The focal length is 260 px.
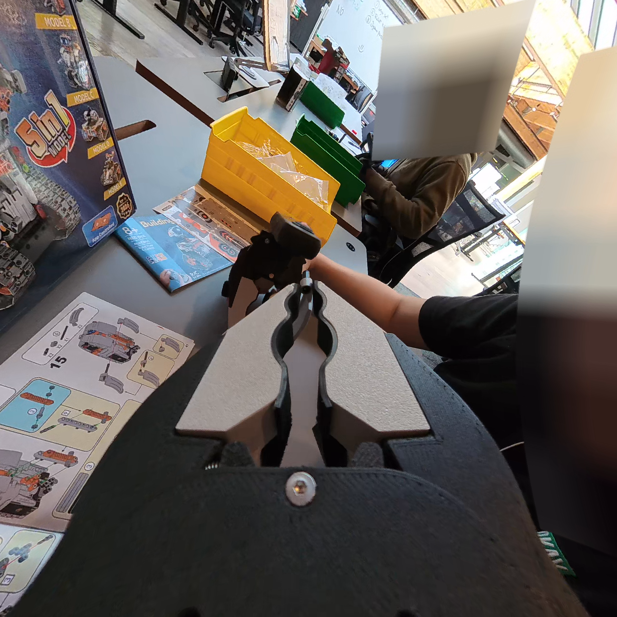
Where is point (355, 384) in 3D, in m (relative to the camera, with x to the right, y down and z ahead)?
(0.014, 0.022, 0.076)

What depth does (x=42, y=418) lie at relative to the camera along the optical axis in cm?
20.7

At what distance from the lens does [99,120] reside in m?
0.263

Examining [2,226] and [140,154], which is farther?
[140,154]

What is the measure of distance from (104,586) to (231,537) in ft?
0.062

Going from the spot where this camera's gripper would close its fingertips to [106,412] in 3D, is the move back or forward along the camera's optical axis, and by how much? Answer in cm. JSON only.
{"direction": "forward", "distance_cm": 8.0}

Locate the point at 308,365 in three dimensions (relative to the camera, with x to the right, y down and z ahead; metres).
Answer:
(0.001, 0.091, 0.409)

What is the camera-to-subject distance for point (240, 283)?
314mm

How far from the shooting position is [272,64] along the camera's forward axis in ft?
3.351

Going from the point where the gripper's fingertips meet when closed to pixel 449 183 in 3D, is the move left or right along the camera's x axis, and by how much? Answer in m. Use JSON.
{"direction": "right", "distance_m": 0.527}

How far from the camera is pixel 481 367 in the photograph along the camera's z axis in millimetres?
372

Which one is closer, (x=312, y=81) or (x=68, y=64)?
(x=68, y=64)

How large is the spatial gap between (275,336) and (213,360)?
0.023 metres

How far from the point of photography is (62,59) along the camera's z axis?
0.707ft

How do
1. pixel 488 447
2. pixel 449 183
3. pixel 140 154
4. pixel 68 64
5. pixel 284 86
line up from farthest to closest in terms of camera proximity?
pixel 284 86
pixel 449 183
pixel 140 154
pixel 68 64
pixel 488 447

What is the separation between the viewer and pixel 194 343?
0.320 metres

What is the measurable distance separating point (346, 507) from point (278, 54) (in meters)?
1.496

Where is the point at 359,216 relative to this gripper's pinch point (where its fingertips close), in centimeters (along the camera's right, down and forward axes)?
(19.0, -32.8, 80.8)

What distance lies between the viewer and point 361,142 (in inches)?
65.98

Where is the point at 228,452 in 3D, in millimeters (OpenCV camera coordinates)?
(-18, 33, 59)

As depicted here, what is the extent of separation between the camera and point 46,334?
241 millimetres

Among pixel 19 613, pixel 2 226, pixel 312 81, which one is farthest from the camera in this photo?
pixel 312 81

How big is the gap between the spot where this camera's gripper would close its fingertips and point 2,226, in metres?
0.237

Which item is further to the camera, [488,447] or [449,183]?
[449,183]

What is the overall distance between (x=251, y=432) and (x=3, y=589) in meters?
0.229

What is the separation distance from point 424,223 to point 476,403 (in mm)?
824
